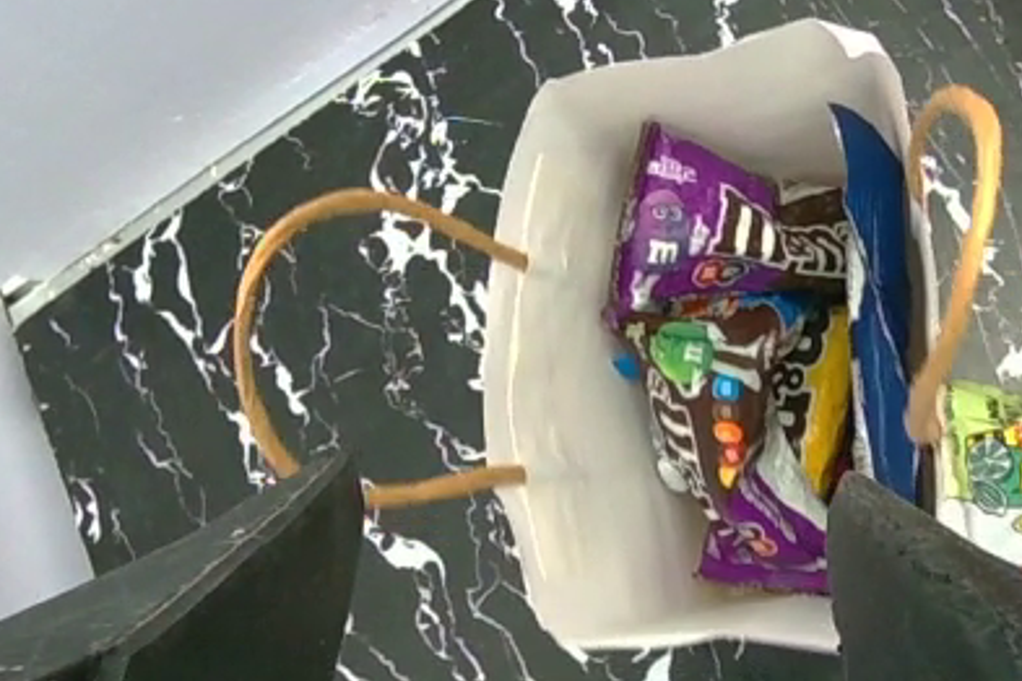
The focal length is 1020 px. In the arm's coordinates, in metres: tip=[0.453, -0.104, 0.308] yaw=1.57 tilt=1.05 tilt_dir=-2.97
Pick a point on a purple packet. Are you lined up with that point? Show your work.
Purple packet: at (708, 224)
Going straight down, the gripper lands at: (777, 507)
Error right in the image ≈ -0.012 m
Error up in the image ≈ 0.083 m
Image right, in the arm's axes = (cos(yaw), sin(yaw)) = (cos(1.57), sin(1.57)) = (0.001, 1.000)
Image up, in the arm's axes = (-sin(yaw), cos(yaw)) = (-1.000, 0.001)
Move = error right · image right + error up · image up = -0.012 · (0.001, 1.000) + 0.083 · (-1.000, 0.001) = (-0.083, -0.012) m
Target = tip + move = (0.453, -0.104) + (-0.083, -0.012) = (0.370, -0.116) m
Distance to move = √((-0.083)² + (-0.012)²) = 0.084 m
Lined up (within 0.02 m)? 0.084 ≥ 0.02, so no
